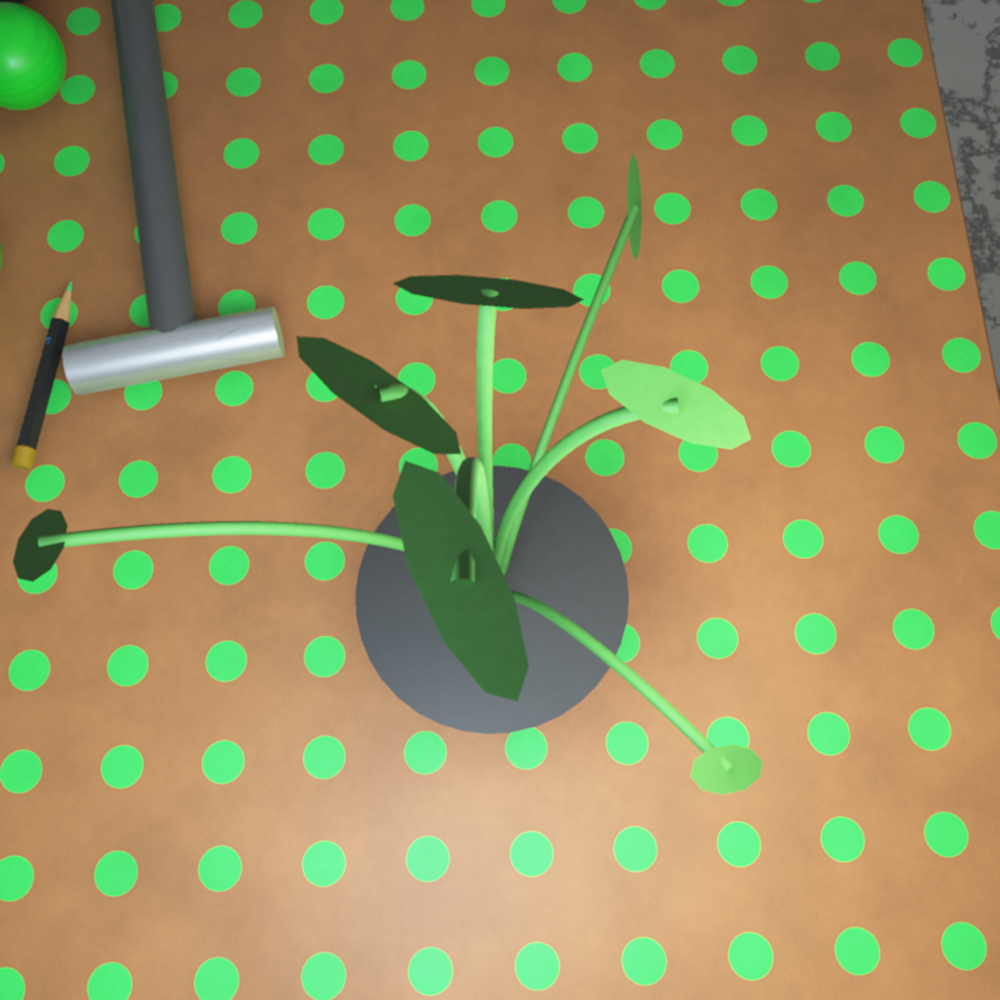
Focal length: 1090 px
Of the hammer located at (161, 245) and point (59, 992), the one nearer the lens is point (59, 992).
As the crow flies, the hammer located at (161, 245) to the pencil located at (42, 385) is 4 in.
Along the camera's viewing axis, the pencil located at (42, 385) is 23 in out.
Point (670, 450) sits 23 in from the camera.
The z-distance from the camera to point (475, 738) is 21 in.
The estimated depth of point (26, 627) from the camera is 22 in.
